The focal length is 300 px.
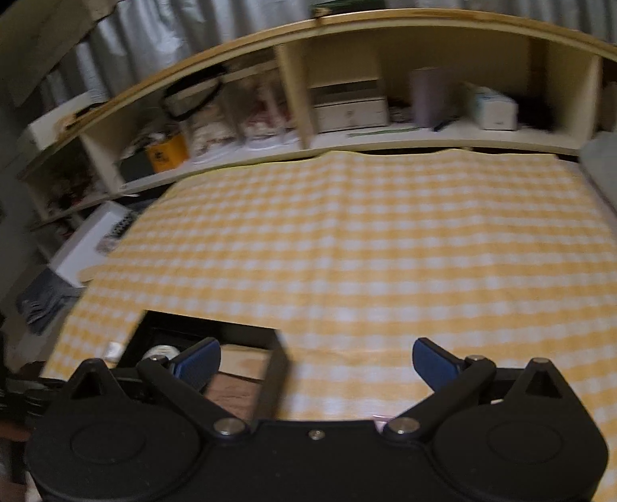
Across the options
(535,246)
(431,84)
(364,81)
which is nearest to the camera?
(535,246)

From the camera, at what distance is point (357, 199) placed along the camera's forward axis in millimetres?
519

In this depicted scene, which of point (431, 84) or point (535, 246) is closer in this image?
point (535, 246)

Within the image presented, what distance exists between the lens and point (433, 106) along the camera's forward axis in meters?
0.599

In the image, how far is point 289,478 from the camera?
0.133 feet

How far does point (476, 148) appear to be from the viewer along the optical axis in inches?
22.01

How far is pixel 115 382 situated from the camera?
64 mm

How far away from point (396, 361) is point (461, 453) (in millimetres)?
292

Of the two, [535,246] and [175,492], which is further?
[535,246]

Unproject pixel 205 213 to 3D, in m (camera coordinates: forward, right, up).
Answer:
(0.598, -0.215, 0.079)

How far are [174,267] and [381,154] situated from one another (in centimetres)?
48.6

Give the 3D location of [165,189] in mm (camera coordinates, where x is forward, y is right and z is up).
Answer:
(818, -432, 190)

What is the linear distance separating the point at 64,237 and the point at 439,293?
1.631 m

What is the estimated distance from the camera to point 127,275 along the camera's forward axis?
51.4cm

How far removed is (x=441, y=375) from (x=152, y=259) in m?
0.567

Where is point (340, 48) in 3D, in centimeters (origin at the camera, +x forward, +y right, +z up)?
(60.1, 7.3, 49.3)

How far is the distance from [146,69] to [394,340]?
114.0 centimetres

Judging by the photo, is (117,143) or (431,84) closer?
(431,84)

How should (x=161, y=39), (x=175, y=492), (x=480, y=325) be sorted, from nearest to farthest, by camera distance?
(x=175, y=492) → (x=480, y=325) → (x=161, y=39)

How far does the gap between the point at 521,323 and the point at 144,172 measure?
3.398 feet

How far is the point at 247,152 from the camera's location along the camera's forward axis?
0.740 m

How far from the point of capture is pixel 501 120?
547mm

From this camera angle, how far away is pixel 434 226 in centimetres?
43.5
